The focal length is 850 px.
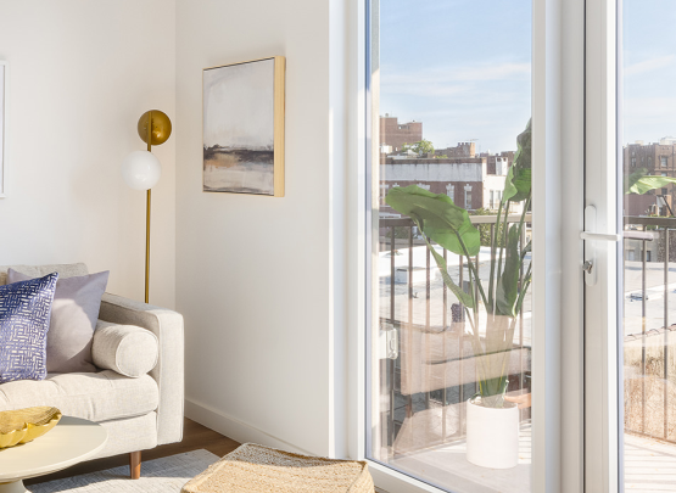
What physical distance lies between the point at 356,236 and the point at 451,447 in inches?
36.0

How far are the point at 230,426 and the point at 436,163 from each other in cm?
172

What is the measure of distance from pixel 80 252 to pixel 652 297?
2.67 m

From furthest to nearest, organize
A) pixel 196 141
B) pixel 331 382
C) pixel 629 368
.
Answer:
1. pixel 196 141
2. pixel 331 382
3. pixel 629 368

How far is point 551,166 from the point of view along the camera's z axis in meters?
2.89

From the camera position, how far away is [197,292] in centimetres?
443

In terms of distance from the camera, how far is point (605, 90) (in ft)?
9.24

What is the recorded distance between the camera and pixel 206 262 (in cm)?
436

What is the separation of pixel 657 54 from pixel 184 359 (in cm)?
260

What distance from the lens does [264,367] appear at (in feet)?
13.2

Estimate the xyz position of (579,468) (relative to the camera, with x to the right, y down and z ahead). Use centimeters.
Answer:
(74, 70, 294)

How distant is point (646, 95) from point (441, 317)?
43.4 inches

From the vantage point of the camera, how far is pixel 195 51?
4345mm

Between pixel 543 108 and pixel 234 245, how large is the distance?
1801 mm

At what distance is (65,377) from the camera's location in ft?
10.8

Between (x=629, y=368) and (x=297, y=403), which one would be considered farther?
(x=297, y=403)

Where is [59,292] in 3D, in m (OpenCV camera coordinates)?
(-1.20, 0.20, 3.53)

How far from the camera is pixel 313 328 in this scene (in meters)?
3.73

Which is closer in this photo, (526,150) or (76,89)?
(526,150)

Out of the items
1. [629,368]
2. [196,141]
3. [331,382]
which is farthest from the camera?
[196,141]

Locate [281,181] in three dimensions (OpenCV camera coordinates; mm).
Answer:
(-264, -294, 3844)

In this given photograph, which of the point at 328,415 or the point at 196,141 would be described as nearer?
the point at 328,415

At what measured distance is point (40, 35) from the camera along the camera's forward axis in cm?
398
